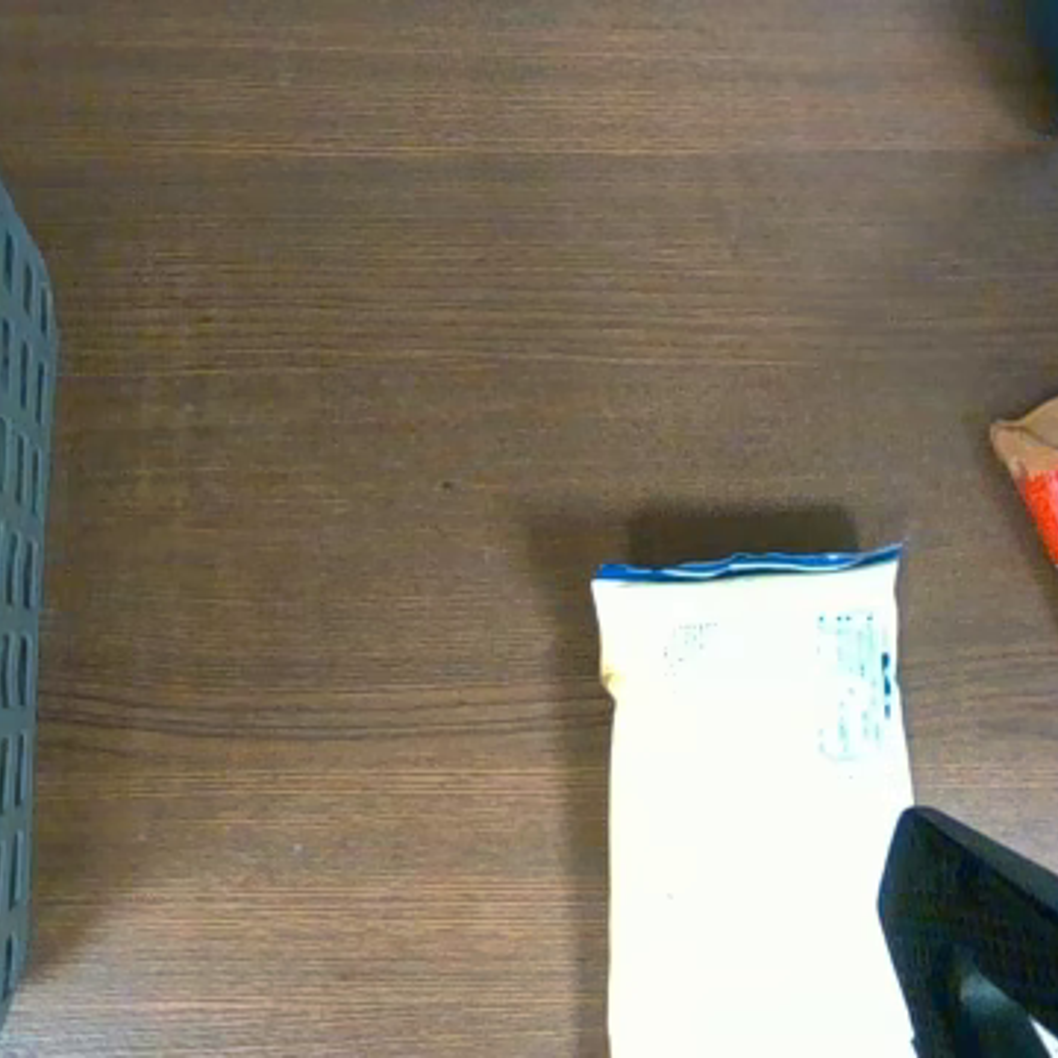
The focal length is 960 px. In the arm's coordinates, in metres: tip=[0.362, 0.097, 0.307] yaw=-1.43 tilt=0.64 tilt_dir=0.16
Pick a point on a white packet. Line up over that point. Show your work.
White packet: pixel (750, 642)
Where the gripper would land: (428, 748)
Error right in the picture ~ 0.129 m
Error up in the picture ~ 0.044 m
Picture right, in the arm's axes = (cos(yaw), sin(yaw)) = (cos(-1.43), sin(-1.43)) = (0.140, -0.990)
Picture up, in the arm's axes = (-sin(yaw), cos(yaw)) = (0.990, 0.140)
Move = error right * picture right + error up * picture up = 0.129 * (0.140, -0.990) + 0.044 * (0.990, 0.140) = (0.062, -0.122) m
Goal = tip + move = (0.362, 0.097) + (0.062, -0.122) = (0.424, -0.025) m
Distance to move = sqrt(0.062**2 + (-0.122)**2) = 0.137 m
Lined up to begin with (within 0.02 m)? 0.137 >= 0.02, so no
